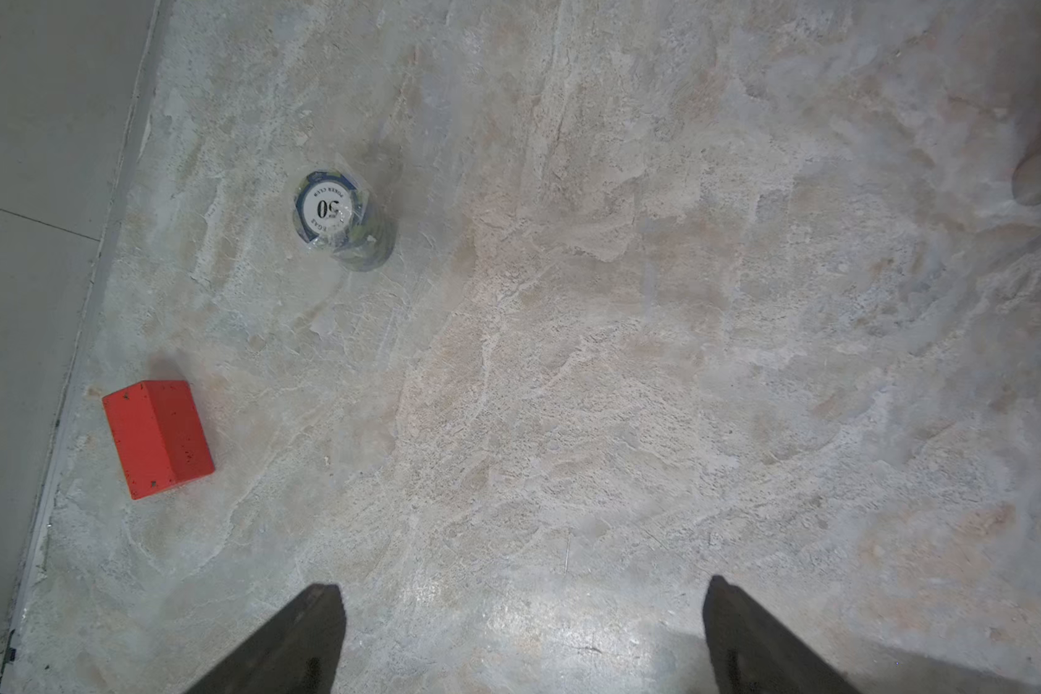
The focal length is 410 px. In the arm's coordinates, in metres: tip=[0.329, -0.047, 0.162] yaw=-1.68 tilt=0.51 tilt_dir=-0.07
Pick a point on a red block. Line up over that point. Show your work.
Red block: pixel (152, 414)
Where the gripper would land: (532, 465)
Gap right in the image ≈ -0.211 m
Gap up in the image ≈ 0.031 m
Image right, in the arm's axes = (cos(yaw), sin(yaw)) = (cos(-1.68), sin(-1.68)) = (-0.109, -0.994)
Image up, in the arm's axes = (-sin(yaw), cos(yaw)) = (0.994, -0.109)
Move = gap right × image right + gap up × image up = -0.211 × (-0.109, -0.994) + 0.031 × (0.994, -0.109) = (0.054, 0.206) m
Target = tip + move = (0.329, -0.047) + (0.054, 0.206) = (0.383, 0.159) m
Distance to move = √(0.054² + 0.206²) = 0.213 m
Lined up to begin with (within 0.02 m)? 0.213 ≥ 0.02, so no
